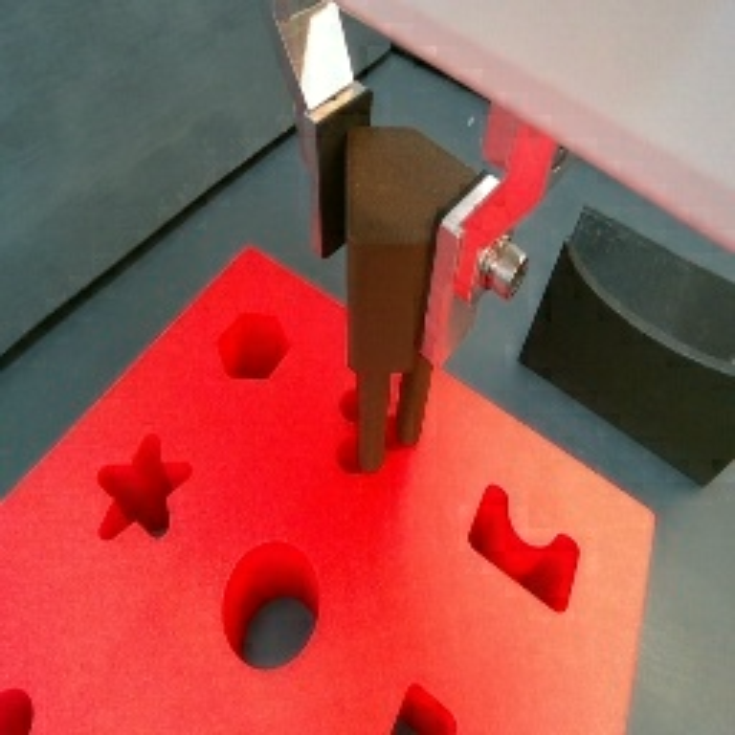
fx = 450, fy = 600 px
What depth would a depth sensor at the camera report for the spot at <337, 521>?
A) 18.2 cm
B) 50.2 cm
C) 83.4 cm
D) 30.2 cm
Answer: A
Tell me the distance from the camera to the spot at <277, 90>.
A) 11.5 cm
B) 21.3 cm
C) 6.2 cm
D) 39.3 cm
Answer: D
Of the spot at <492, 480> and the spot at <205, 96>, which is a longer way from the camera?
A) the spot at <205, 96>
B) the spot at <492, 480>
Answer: A
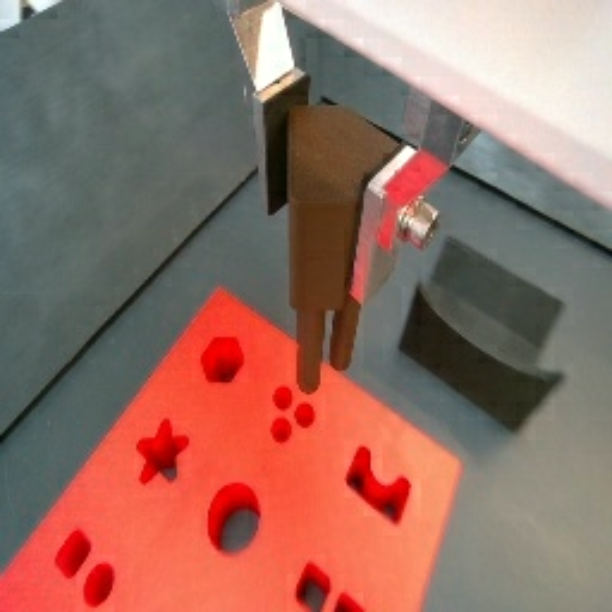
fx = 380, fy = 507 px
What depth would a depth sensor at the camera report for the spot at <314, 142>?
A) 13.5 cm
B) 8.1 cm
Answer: A
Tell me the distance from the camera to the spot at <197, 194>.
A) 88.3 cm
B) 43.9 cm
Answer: B
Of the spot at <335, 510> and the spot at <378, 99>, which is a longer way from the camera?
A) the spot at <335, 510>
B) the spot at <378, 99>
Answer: B
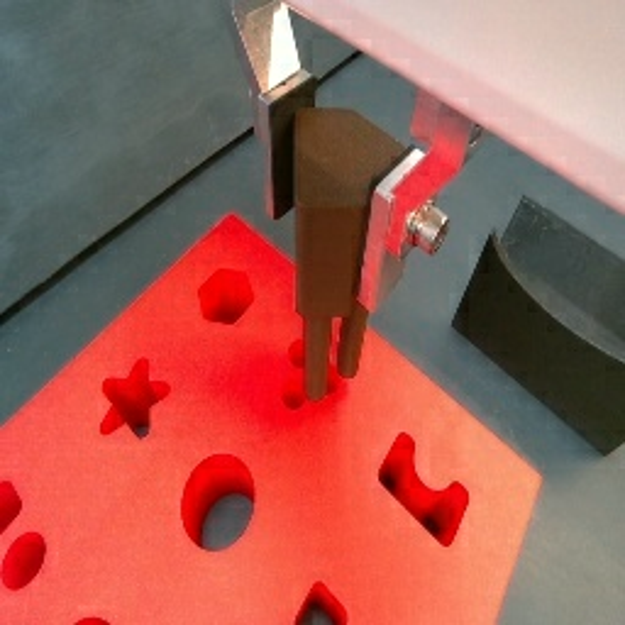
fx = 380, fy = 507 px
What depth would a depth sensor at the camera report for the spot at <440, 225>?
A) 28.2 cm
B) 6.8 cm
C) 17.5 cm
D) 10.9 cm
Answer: D
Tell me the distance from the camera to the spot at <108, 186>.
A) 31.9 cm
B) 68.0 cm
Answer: A
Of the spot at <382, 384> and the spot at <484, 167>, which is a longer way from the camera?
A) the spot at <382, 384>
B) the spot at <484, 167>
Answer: B
